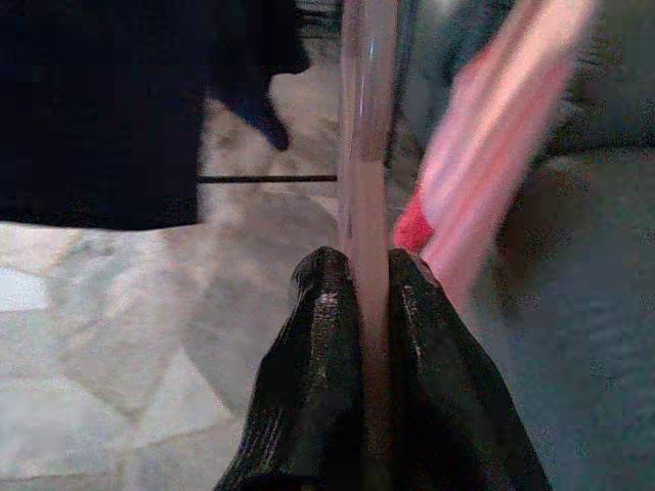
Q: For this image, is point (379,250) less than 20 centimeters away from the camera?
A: Yes
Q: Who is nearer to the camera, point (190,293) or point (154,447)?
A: Point (154,447)
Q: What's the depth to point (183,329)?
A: 78.1 centimeters
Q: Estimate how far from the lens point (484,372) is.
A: 6.0 centimeters
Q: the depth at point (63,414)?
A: 67.3 centimeters
